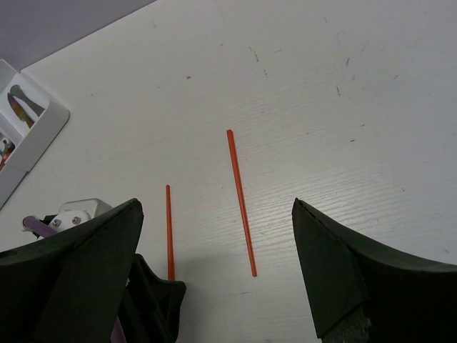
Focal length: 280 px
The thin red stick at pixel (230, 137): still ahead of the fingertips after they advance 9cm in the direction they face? Yes
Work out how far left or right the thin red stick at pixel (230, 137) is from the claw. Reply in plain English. My estimate is 0.8cm to the right.
